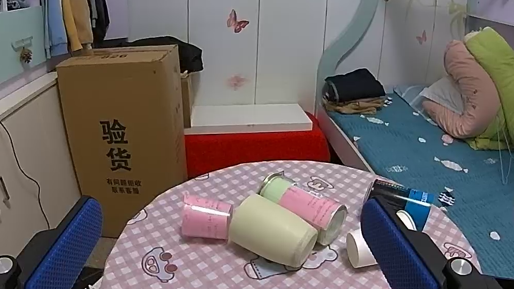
- The pink cup seen at (206, 217) narrower than 13 centimetres?
- Yes
- i need to know: does the pink cup seen at (206, 217) go farther from the camera or closer to the camera when it's moved to the cardboard box seen at (120, 95)?
- Farther
- Find the pink cup seen at (206, 217) in the image. Is the cardboard box seen at (120, 95) to the right or left of it?
- Left
- Which direction on screen, down or up, brings the pink cup seen at (206, 217) to the cardboard box seen at (120, 95)?
- Up
